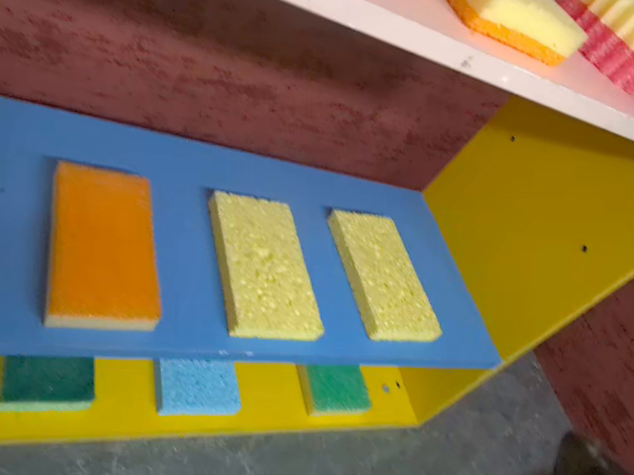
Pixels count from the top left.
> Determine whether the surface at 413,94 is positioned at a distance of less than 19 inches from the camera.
No
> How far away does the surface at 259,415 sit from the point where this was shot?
21.9 inches.
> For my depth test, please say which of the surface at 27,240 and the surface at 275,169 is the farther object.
The surface at 275,169 is the more distant one.
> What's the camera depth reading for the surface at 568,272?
20.9 inches or so.
